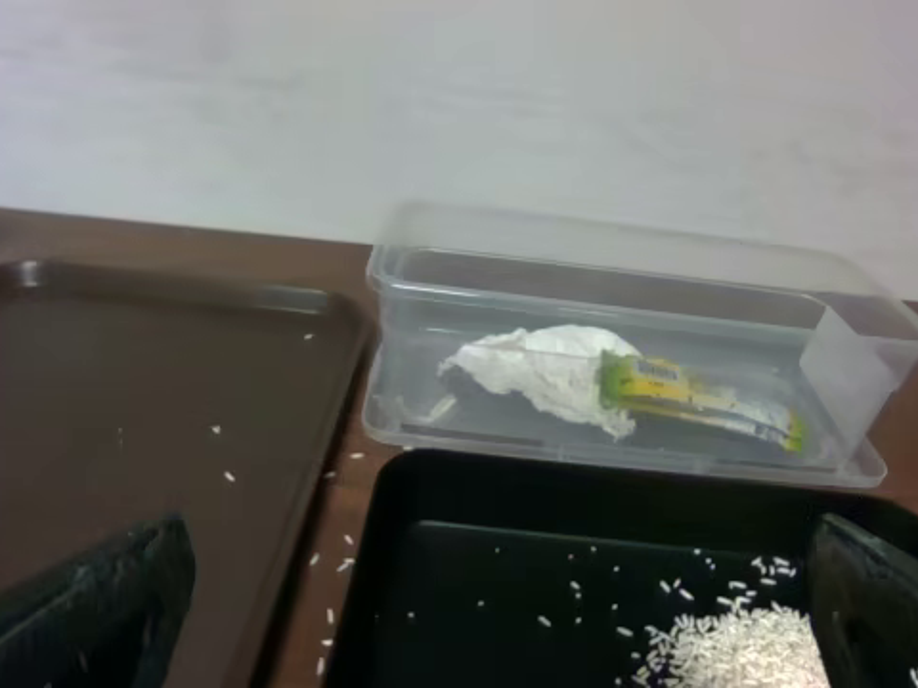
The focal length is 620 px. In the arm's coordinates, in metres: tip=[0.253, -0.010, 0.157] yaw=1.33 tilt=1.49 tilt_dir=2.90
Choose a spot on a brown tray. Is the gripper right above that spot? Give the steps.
Brown tray: pixel (71, 371)
Going straight down, the gripper lands: below the image
Gap right in the image ≈ -0.252 m
Gap up in the image ≈ 0.257 m
Image right, in the arm's axes = (cos(yaw), sin(yaw)) = (cos(1.33), sin(1.33)) = (0.238, 0.971)
Image up, in the arm's axes = (-sin(yaw), cos(yaw)) = (-0.971, 0.238)
Move = gap right × image right + gap up × image up = -0.252 × (0.238, 0.971) + 0.257 × (-0.971, 0.238) = (-0.310, -0.184) m
Target = tip + move = (0.253, -0.010) + (-0.310, -0.184) = (-0.057, -0.194) m
Distance to move = √((-0.310)² + (-0.184)²) = 0.360 m
Lined up (within 0.02 m)? 0.360 ≥ 0.02, so no
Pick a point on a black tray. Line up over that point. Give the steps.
Black tray: pixel (574, 518)
Going straight down, the gripper lands: below the image
Gap right in the image ≈ 0.053 m
Gap up in the image ≈ 0.163 m
Image right, in the arm's axes = (cos(yaw), sin(yaw)) = (cos(1.33), sin(1.33)) = (0.238, 0.971)
Image up, in the arm's axes = (-sin(yaw), cos(yaw)) = (-0.971, 0.238)
Move = gap right × image right + gap up × image up = 0.053 × (0.238, 0.971) + 0.163 × (-0.971, 0.238) = (-0.146, 0.090) m
Target = tip + move = (0.253, -0.010) + (-0.146, 0.090) = (0.107, 0.080) m
Distance to move = √((-0.146)² + 0.090²) = 0.172 m
Lined up already (within 0.02 m)? 0.172 ≥ 0.02, so no
